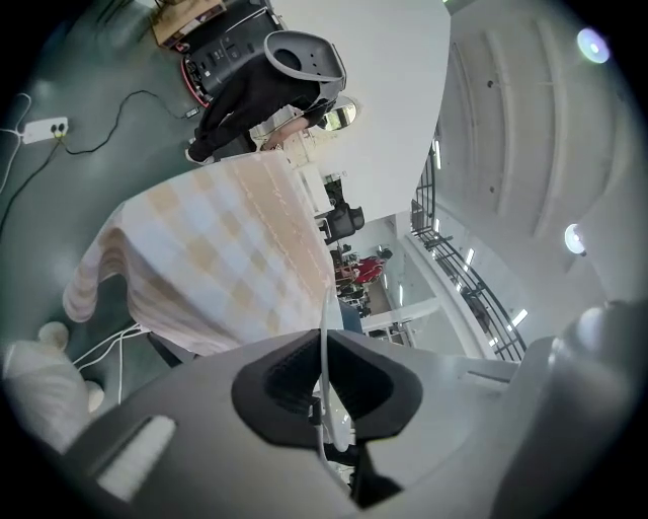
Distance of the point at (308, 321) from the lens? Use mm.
337 mm
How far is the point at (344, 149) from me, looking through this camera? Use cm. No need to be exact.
175 cm
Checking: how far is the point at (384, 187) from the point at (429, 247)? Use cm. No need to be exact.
303 cm
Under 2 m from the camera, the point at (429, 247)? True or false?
False
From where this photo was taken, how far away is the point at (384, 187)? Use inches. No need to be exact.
83 in
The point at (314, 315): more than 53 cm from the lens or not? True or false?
False
